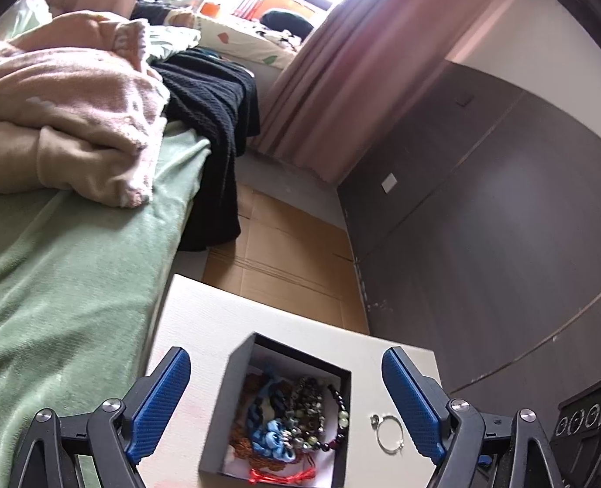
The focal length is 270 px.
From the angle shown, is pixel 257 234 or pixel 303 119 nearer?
pixel 257 234

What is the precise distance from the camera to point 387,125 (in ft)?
4.509

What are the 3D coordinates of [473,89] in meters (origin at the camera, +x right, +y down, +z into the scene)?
(0.807, -0.744, 0.908)

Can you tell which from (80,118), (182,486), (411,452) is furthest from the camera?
(411,452)

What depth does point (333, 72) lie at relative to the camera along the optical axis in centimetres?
115.5

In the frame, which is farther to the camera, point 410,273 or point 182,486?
point 410,273

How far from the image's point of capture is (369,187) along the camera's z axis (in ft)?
4.657

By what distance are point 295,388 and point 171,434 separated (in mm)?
119

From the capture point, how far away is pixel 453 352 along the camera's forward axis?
2.176 feet

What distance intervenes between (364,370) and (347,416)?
0.128 metres

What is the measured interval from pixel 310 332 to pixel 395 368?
0.714 ft

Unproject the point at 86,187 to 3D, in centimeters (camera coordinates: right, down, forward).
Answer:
(-23.2, -7.1, 22.2)

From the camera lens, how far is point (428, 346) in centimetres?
75.4

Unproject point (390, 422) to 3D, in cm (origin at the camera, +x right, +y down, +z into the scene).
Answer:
(11.7, 21.8, 26.9)

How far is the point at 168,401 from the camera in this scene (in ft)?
0.251

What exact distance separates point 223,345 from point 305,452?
12.6 centimetres

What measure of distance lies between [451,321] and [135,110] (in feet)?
3.026

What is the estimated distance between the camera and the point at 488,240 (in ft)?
2.300

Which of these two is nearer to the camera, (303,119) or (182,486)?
(182,486)

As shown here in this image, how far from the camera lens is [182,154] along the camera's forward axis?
390 millimetres

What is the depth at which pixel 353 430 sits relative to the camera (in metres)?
0.238

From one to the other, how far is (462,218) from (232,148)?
0.774m

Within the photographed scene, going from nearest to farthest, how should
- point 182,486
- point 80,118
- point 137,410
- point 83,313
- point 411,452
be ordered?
point 137,410 → point 182,486 → point 83,313 → point 80,118 → point 411,452
